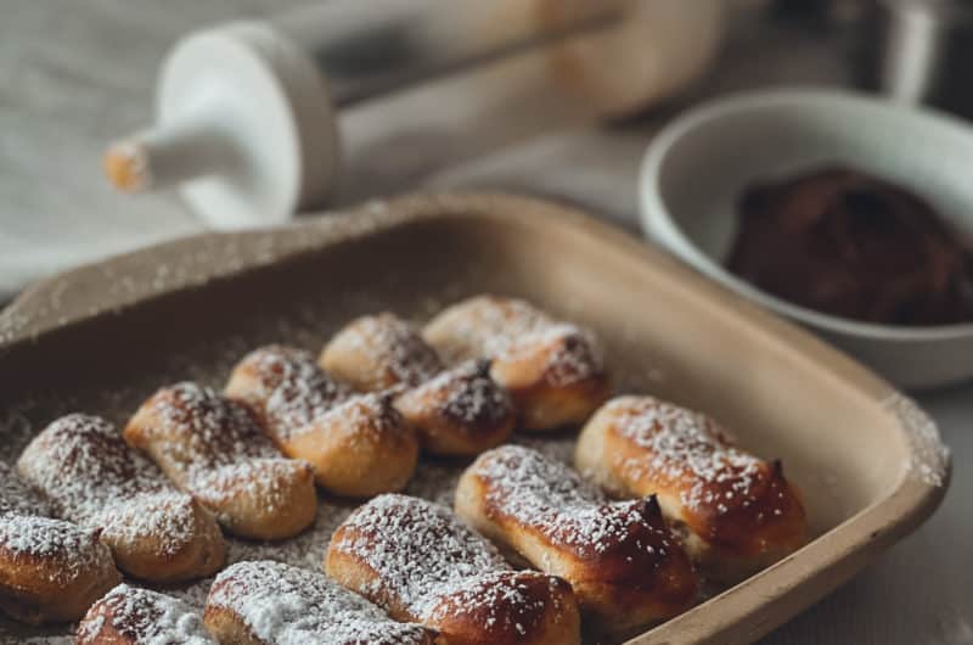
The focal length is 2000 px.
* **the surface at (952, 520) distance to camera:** 60.7 cm
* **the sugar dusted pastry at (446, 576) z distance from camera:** 51.7 cm
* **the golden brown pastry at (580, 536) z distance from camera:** 52.3 cm
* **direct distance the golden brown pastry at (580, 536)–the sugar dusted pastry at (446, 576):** 3.7 cm
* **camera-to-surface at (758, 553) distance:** 54.3 cm
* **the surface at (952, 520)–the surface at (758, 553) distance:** 9.4 cm
